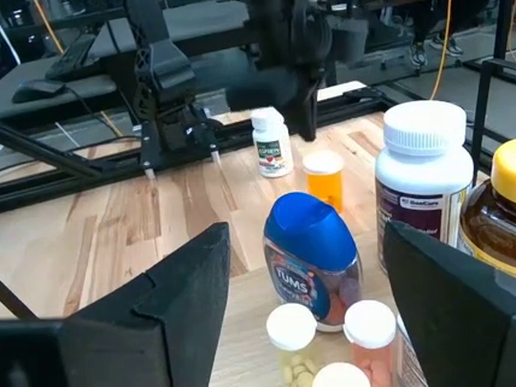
Does a 0.06 metres opening suffice to grasp the white cap at (x=426, y=123) across its width?
Yes
If I'm looking through this camera, how far away is the white cap at (x=426, y=123)? Roughly is fine.
Roughly 0.24 metres
Checking: how far is the white bottle at (x=270, y=129) from the blue-capped bottle at (x=310, y=250)? Roughly is fine.
Roughly 0.30 metres
what is distance of the white bottle at (x=270, y=129) to the camera
Roughly is fine.
Roughly 0.51 metres
Find the depth of the blue-capped bottle at (x=310, y=250). Roughly is fine.
Roughly 0.23 metres
